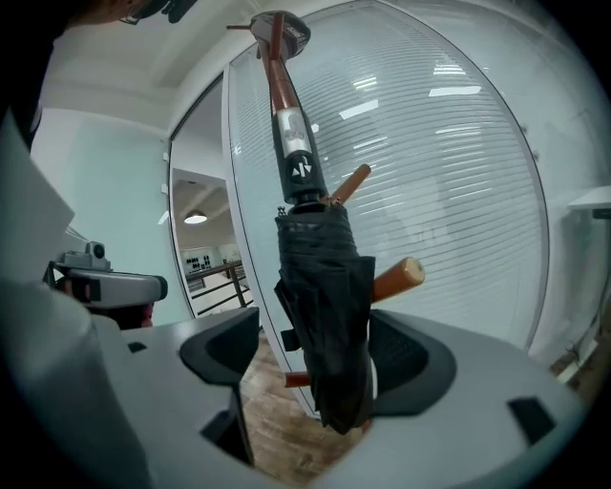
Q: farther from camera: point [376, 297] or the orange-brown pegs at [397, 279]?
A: point [376, 297]
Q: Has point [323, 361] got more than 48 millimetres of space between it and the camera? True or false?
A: True.
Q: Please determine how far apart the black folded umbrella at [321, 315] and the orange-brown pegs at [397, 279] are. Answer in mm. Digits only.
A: 47
